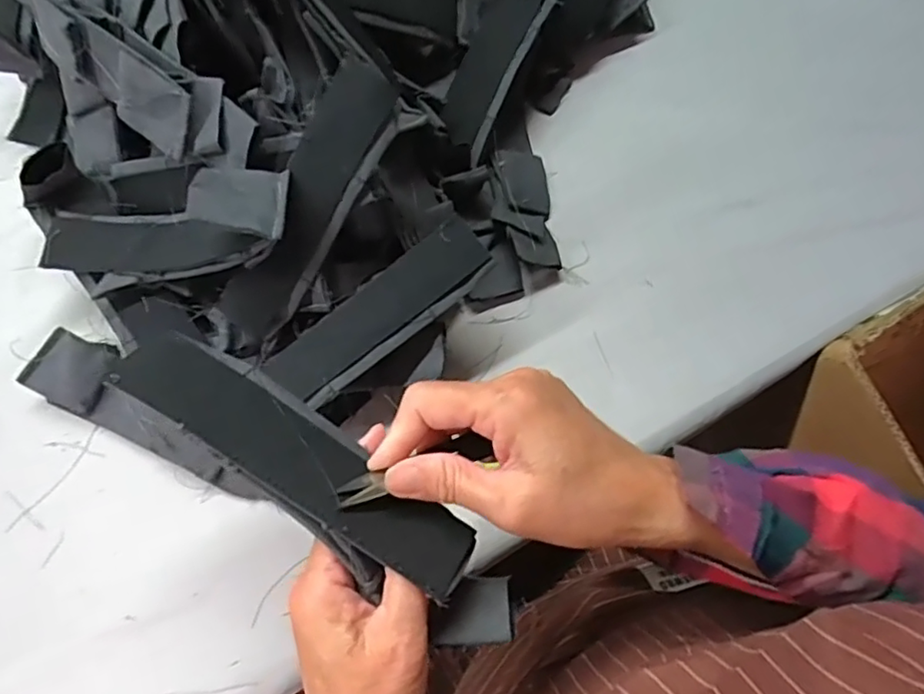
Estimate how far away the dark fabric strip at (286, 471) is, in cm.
27.5
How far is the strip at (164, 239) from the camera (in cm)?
38.6
